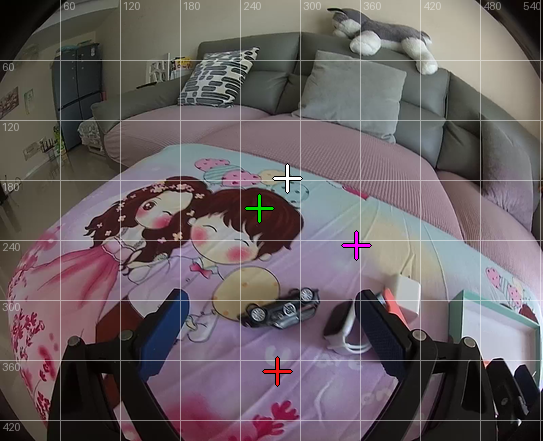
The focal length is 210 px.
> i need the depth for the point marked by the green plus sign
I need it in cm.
I'd estimate 28.7 cm.
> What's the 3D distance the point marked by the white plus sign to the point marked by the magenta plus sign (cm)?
approx 17.0 cm
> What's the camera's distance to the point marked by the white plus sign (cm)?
35.3 cm or so.
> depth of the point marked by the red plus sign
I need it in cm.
14.7 cm, roughly.
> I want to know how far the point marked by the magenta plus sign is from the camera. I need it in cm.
Depth: 25.0 cm.
